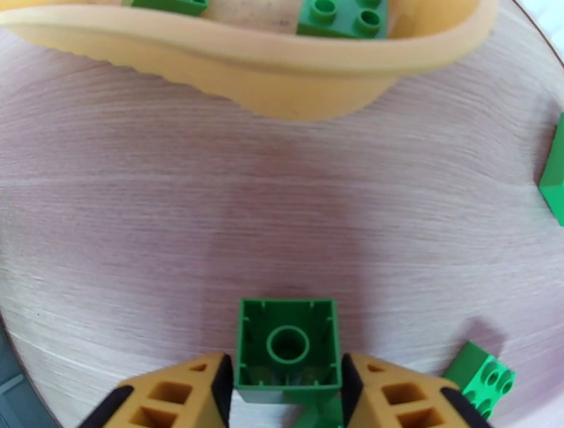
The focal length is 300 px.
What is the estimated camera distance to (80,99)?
0.339 feet

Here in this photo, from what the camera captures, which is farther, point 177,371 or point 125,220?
point 125,220

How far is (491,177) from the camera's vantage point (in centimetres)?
10.6

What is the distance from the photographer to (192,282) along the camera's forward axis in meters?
0.105

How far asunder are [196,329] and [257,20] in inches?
5.00

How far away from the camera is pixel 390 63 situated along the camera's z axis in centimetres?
4.0

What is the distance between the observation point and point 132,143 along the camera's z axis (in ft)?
0.341

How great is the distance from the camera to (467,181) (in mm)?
106

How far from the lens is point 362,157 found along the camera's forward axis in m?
0.105

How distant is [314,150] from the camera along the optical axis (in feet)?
0.344

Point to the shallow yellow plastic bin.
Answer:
(297, 77)

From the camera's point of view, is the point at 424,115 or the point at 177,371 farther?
the point at 424,115

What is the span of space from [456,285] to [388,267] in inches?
1.36

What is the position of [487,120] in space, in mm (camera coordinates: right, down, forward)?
(94, -46, 106)

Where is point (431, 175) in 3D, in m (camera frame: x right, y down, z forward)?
(0.058, -0.018, 0.105)

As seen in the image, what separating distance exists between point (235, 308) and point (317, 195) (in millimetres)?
51

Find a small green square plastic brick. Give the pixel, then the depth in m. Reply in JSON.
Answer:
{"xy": [287, 338], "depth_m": 0.093}

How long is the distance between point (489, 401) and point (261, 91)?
154 mm

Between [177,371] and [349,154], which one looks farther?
[349,154]
